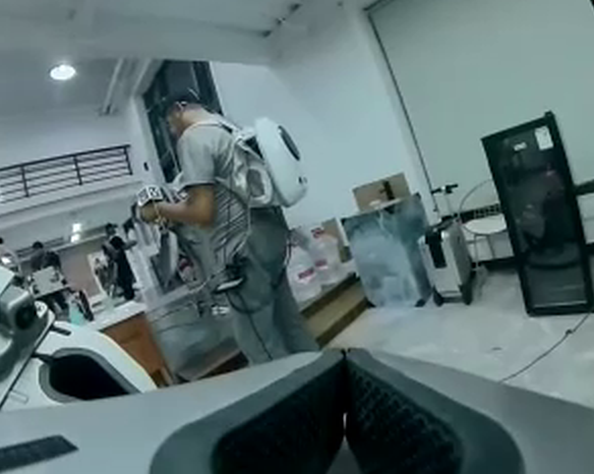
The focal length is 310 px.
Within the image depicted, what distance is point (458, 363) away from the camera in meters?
1.425

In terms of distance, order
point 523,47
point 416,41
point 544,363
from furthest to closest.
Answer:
point 416,41
point 523,47
point 544,363

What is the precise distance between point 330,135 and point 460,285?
1919 mm

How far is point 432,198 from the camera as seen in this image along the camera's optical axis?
8.358 ft

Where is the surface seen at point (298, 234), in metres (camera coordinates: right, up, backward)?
(0.008, 0.018, -3.126)

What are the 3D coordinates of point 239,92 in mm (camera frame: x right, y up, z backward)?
(-807, 1879, -3775)

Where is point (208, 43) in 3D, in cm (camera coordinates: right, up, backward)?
(-90.2, 181.2, -257.9)

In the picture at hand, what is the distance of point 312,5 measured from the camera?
254.4 centimetres

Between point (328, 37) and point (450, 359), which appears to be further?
point (328, 37)

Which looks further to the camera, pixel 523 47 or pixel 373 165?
pixel 373 165

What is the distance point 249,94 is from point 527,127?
129.83 inches

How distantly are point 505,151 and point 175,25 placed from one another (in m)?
2.854

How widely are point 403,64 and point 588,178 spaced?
1877 millimetres

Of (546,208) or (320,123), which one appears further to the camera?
(320,123)

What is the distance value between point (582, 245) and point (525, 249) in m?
0.301

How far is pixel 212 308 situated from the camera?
118.69 inches

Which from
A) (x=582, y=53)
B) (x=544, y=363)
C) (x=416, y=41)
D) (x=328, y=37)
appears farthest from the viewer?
(x=328, y=37)

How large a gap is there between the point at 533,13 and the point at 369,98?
1581 millimetres

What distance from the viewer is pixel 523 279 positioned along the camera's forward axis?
1428 millimetres

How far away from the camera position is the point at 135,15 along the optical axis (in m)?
2.086

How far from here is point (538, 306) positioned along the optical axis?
140.2 centimetres

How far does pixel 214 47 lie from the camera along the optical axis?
2.631 meters

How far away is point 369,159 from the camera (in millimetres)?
2760
